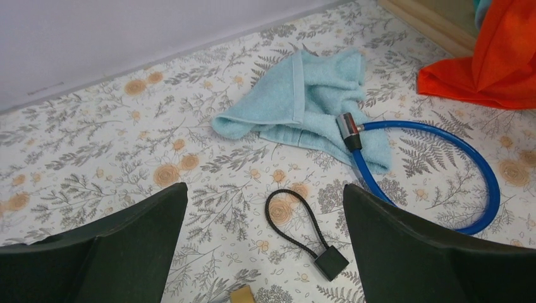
how much further does the gripper need to advance to be level with the light-blue cloth at <308, 91>
A) 0.298 metres
B) 0.189 metres
C) 0.121 metres
Answer: A)
Need the left-right offset of the light-blue cloth at <308, 91> wrt the fingertips.
A) left: 0.068 metres
B) right: 0.068 metres
Answer: B)
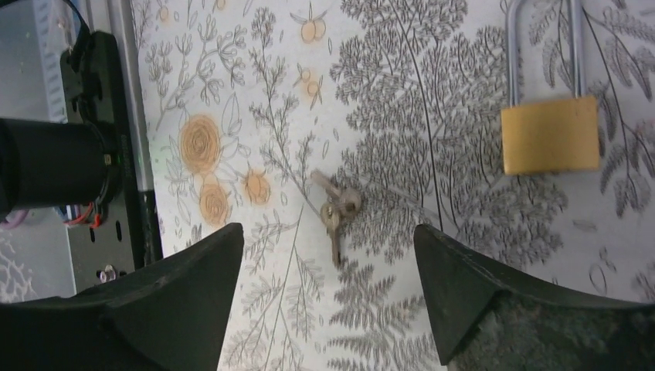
how much further does the gripper need to advance to be level with the padlock at <549, 127>
Answer: 0.011 metres
Need the left-right offset of the padlock at <549, 127> wrt the fingertips.
A) right: 0.079 metres
B) left: 0.079 metres
Answer: A)
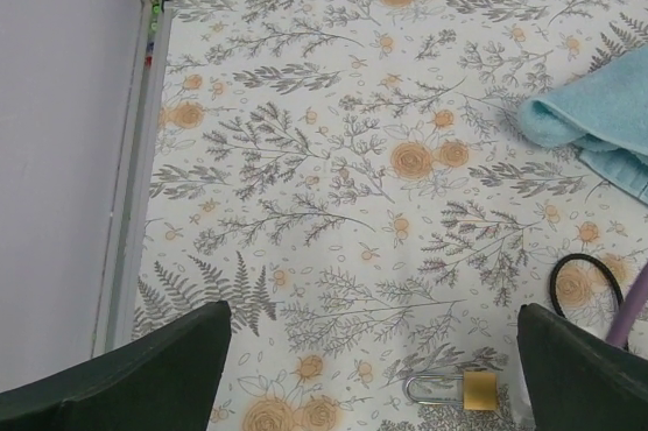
how much further does the gripper need to advance to be level with the small brass padlock at <479, 398>
A) 0.081 metres
B) 0.054 metres
Answer: A)
Need the left-right offset of the small brass padlock at <479, 398> wrt the fingertips.
A) right: 0.080 metres
B) left: 0.080 metres
Answer: A)
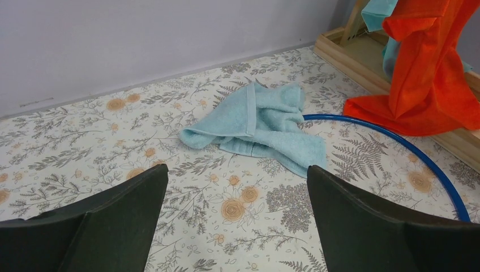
how much further does the gripper need to advance to be level with the light blue towel at <251, 124>
A) 0.399 metres
B) 0.239 metres
C) 0.667 metres
Answer: B)
Need the left-right offset of the light blue towel at <251, 124> wrt the fingertips.
A) left: 0.021 metres
B) right: 0.021 metres
Answer: B)
